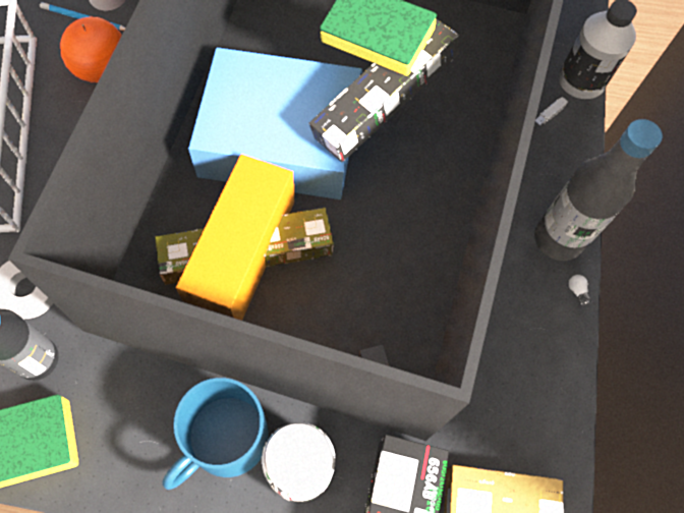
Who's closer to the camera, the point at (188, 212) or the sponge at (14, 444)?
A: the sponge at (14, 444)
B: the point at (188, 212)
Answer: A: the sponge at (14, 444)
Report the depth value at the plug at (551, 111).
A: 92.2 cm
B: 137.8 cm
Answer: A: 92.2 cm
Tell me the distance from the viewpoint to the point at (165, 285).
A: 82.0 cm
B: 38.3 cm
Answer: A: 82.0 cm
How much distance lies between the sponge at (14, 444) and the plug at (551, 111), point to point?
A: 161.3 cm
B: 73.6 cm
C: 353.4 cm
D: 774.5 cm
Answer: B: 73.6 cm
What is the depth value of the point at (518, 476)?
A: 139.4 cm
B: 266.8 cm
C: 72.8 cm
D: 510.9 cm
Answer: C: 72.8 cm
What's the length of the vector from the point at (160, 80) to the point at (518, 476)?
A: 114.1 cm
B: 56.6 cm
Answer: B: 56.6 cm
